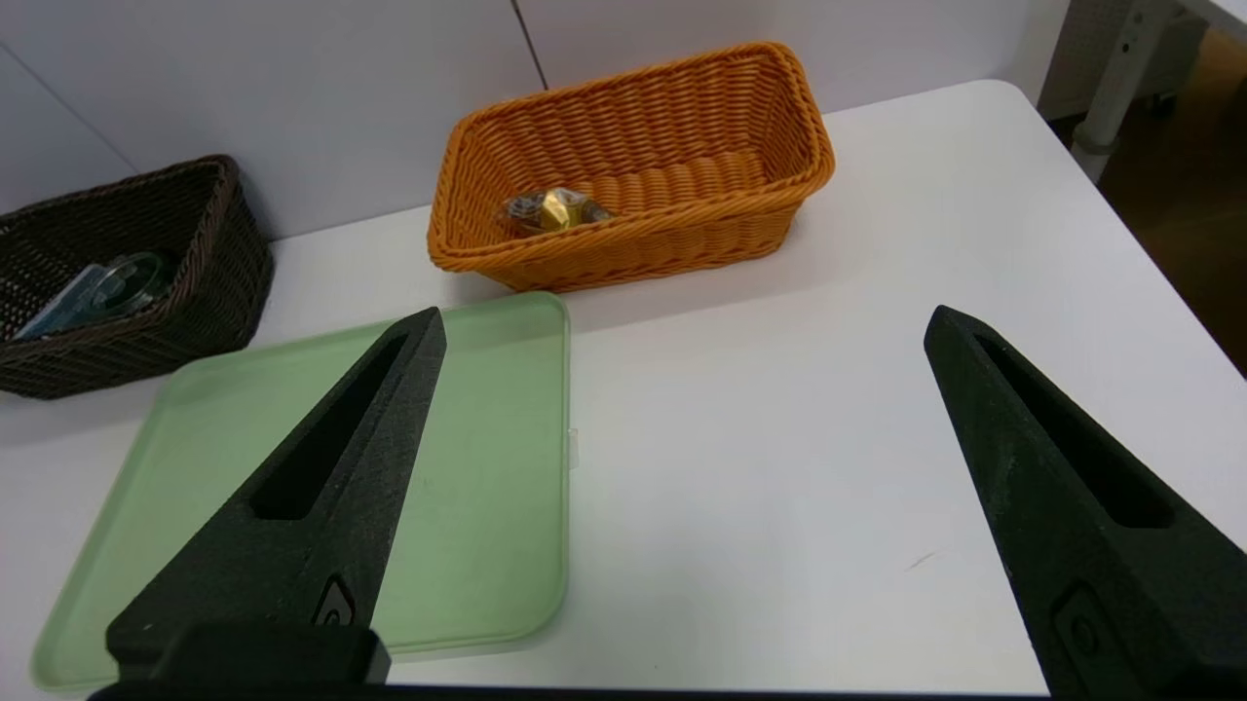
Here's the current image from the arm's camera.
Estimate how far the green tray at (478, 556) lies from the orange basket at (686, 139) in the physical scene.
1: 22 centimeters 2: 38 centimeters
2
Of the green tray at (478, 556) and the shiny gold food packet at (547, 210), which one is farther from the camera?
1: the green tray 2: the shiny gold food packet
2
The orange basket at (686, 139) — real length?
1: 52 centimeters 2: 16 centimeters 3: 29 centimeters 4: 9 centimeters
3
